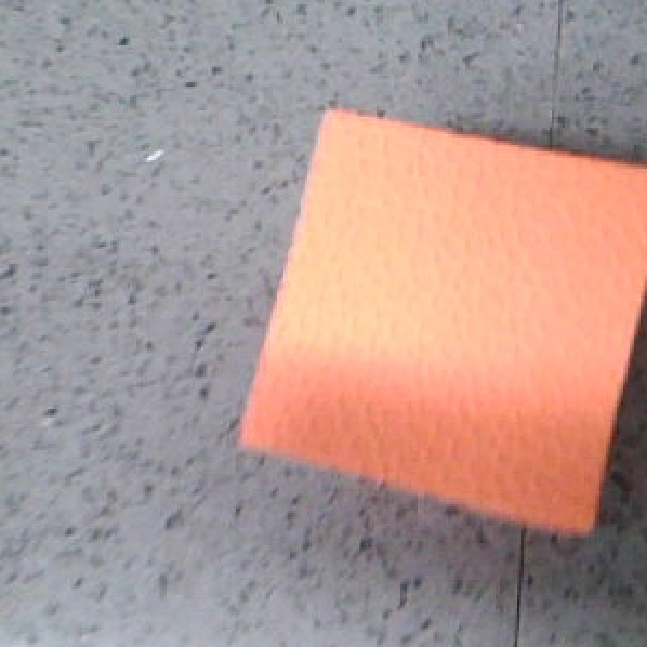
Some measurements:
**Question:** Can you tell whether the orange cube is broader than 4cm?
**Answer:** Yes

